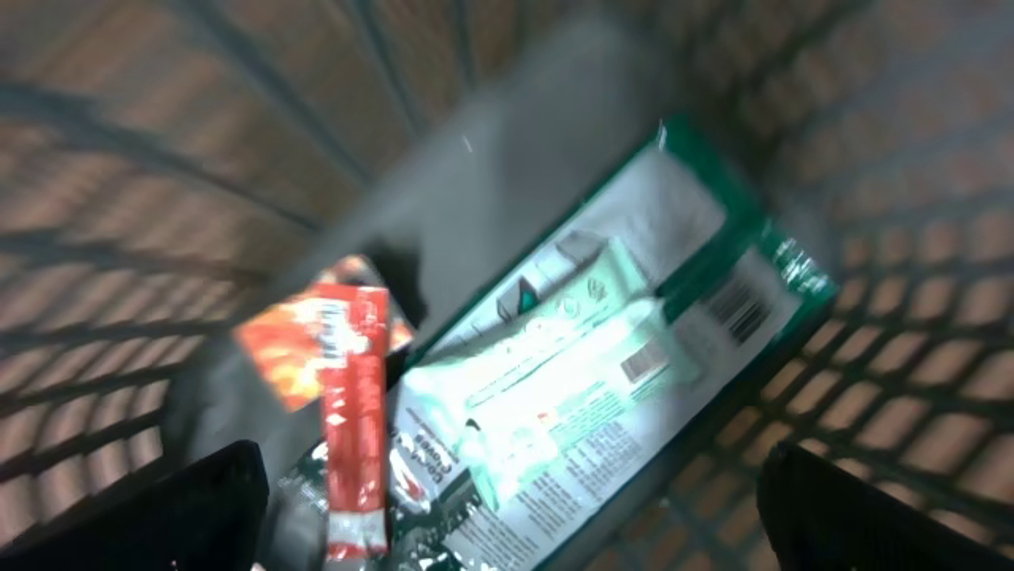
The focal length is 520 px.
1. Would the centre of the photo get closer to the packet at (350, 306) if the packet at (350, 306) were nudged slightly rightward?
Yes.
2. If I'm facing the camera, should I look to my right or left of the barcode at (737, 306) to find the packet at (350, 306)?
Right.
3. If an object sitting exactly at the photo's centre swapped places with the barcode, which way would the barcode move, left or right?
Left.
